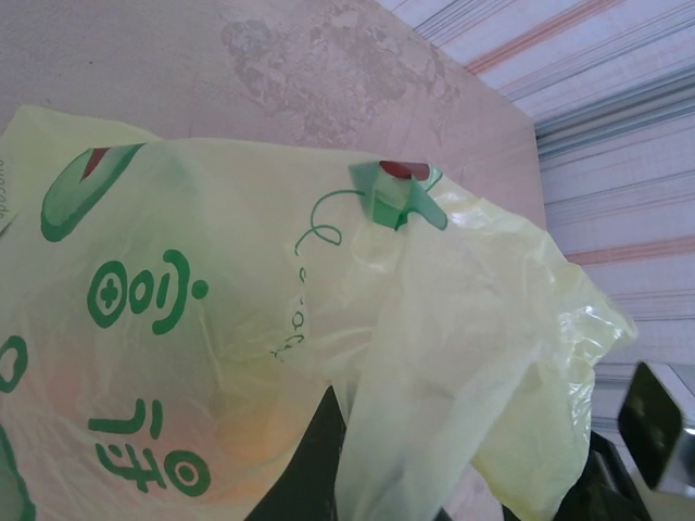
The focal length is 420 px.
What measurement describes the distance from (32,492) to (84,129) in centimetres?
19.4

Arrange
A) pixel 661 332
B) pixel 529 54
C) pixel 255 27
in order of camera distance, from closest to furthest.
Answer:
pixel 255 27, pixel 529 54, pixel 661 332

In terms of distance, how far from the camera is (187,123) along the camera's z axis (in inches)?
12.17

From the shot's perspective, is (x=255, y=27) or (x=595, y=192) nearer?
(x=255, y=27)

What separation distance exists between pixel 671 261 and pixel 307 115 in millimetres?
652

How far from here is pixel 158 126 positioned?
29.4 centimetres

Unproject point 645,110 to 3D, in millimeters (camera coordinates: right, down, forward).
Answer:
(518, -253, 717)

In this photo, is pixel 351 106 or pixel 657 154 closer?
pixel 351 106

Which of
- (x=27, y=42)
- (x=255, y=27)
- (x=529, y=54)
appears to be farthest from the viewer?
(x=529, y=54)

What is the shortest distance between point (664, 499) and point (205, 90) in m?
0.361

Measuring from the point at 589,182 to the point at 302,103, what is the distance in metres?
0.625

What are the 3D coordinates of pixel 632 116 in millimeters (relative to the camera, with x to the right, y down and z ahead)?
(505, -246, 731)

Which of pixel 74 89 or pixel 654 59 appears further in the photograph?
pixel 654 59

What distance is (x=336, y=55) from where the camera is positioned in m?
0.437

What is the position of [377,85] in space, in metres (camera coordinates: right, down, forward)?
(0.039, -0.196, 0.480)

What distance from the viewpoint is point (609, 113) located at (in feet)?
2.464

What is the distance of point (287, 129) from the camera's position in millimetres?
375

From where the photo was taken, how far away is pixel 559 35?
576 mm

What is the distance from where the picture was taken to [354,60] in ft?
1.501

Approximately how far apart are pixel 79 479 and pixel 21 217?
0.428 feet

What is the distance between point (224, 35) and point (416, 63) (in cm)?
28.8

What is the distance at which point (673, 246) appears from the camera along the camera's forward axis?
68.1cm

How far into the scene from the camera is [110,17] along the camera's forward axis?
0.923 feet
